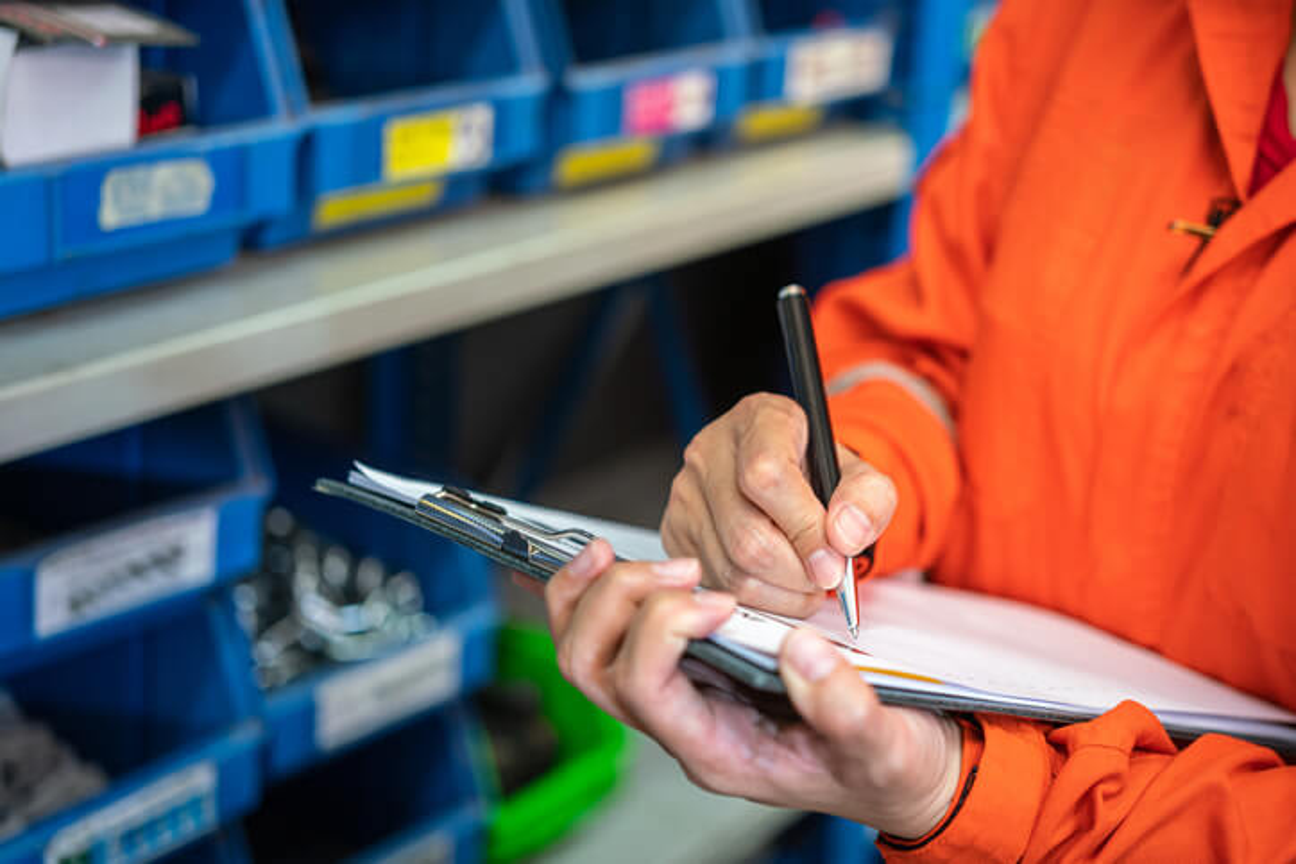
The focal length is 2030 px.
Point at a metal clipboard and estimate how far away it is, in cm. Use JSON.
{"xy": [545, 564], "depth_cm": 79.3}
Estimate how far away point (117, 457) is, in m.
1.207
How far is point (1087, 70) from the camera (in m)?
1.015
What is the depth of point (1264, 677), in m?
0.921
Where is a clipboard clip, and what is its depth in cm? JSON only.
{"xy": [503, 528], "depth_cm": 79.5}
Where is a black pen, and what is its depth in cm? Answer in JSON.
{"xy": [815, 421], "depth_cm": 83.7}
